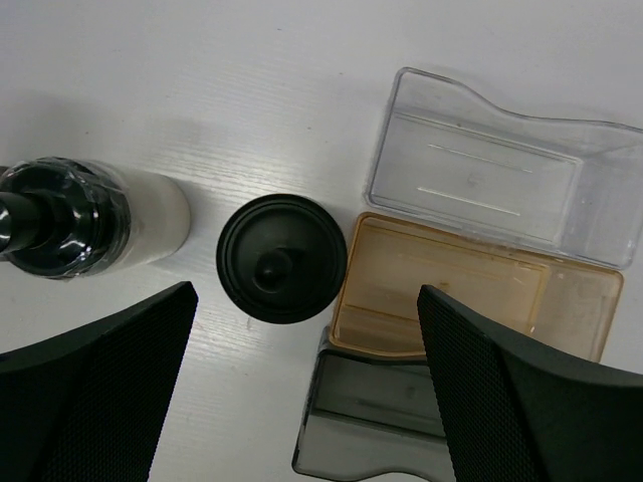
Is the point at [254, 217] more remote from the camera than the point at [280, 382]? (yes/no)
No.

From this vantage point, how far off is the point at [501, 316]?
The point at [501, 316] is at a depth of 29.0 cm.

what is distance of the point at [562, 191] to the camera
From where the picture was taken, the point at [562, 191] is about 28.1 cm away.

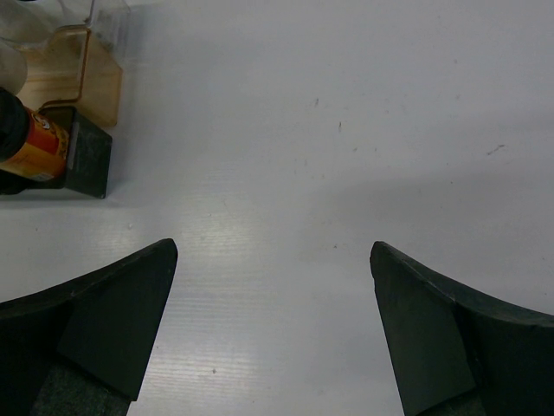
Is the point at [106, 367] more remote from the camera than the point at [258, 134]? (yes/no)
No.

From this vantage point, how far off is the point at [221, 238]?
The point at [221, 238] is at a depth of 34.1 cm.

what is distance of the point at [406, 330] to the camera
From where the picture was taken, the point at [406, 330] is about 10.4 cm away.

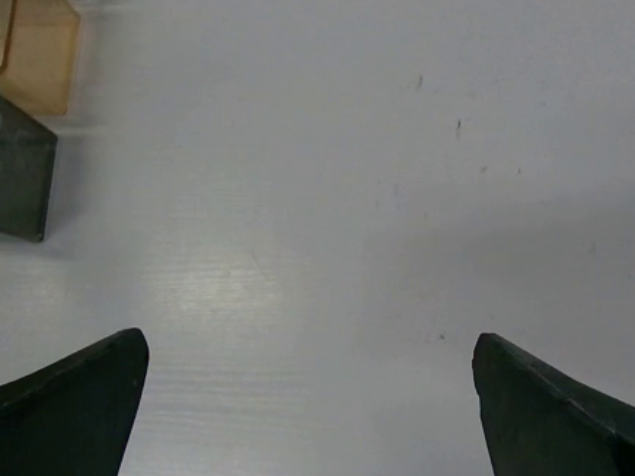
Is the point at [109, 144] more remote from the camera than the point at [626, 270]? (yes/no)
Yes.

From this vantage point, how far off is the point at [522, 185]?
The point at [522, 185] is at a depth of 32.5 cm.

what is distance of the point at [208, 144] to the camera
From where the picture was taken, the point at [208, 144] is about 35.7 cm away.

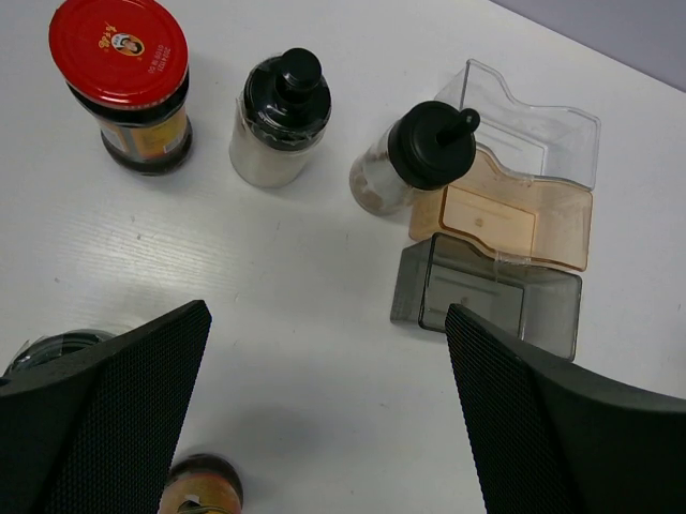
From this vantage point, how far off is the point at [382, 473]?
The point at [382, 473] is at a depth of 36.7 cm.

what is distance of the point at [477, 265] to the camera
From where the picture was taken, the point at [477, 265] is about 41.0 cm away.

